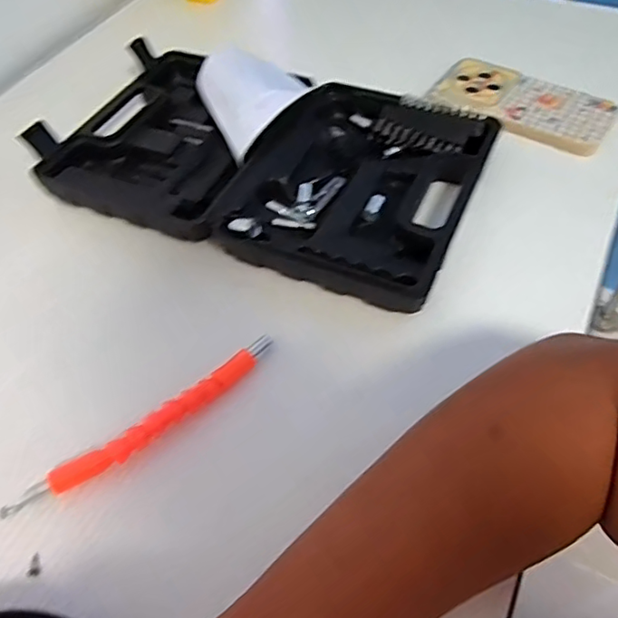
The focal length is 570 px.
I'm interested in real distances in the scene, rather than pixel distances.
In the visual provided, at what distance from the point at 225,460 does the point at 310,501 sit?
0.055 metres

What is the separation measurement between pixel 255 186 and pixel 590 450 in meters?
0.301

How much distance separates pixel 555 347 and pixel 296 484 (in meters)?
0.161

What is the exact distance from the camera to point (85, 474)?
1.073 feet

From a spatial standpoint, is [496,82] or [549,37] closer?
[496,82]

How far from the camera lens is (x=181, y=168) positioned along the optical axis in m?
0.493

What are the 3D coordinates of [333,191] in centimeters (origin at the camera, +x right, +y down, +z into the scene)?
(2.0, -9.6, 46.2)

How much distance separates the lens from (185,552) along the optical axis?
0.303m

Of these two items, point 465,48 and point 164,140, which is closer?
point 164,140

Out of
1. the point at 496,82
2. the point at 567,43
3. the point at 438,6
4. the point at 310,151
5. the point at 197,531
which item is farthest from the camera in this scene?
the point at 438,6

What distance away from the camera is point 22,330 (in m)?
0.502

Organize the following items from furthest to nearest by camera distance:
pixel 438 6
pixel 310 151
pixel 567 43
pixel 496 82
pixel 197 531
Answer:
pixel 438 6, pixel 567 43, pixel 496 82, pixel 310 151, pixel 197 531

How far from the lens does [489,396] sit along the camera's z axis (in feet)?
0.841

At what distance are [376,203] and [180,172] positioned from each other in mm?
174

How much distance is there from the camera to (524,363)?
27.3 cm

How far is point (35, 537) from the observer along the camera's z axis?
1.046ft

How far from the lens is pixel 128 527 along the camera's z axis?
312 mm

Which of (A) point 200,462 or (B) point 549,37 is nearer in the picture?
(A) point 200,462

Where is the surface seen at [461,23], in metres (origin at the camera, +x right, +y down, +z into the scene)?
(0.207, -0.388, 0.770)

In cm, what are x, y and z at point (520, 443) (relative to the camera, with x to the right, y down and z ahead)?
(8.7, 5.6, 23.5)

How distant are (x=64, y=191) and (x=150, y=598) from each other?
1.084ft

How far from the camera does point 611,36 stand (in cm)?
65.5

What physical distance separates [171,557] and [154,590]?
1.7 cm
